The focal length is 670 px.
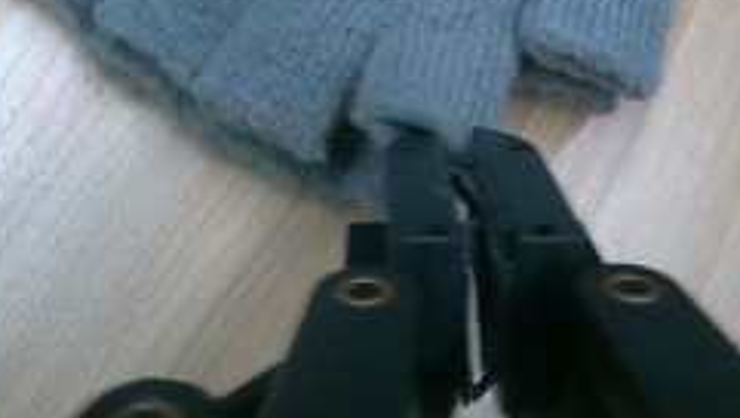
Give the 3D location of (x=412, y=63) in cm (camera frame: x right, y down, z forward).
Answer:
(0.7, -2.4, 11.0)

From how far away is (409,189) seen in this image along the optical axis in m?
0.09

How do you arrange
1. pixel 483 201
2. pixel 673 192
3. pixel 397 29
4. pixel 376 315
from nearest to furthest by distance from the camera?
pixel 376 315 < pixel 483 201 < pixel 397 29 < pixel 673 192

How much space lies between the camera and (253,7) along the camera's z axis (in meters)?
0.11

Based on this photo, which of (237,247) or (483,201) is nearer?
(483,201)

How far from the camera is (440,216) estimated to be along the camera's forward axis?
0.278 feet

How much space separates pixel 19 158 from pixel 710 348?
116mm

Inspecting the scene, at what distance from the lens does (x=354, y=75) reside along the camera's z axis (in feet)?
0.36

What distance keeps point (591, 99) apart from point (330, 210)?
60mm

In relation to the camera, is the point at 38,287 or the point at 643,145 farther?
the point at 643,145

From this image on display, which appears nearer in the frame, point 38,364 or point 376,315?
point 376,315

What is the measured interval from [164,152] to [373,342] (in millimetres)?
76

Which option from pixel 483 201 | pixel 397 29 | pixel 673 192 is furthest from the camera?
pixel 673 192

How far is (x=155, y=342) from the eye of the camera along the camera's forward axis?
0.12 meters

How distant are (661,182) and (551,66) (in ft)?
0.13

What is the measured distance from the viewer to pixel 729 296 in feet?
0.45

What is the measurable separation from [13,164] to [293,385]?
8.7 centimetres

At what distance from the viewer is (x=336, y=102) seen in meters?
0.11

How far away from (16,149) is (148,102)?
0.02 m

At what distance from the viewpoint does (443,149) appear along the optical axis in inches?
4.01

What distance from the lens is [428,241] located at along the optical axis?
0.08m

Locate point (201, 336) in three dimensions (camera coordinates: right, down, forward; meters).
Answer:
(-0.030, 0.023, 0.121)

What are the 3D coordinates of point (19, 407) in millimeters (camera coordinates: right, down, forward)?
(-58, 33, 115)
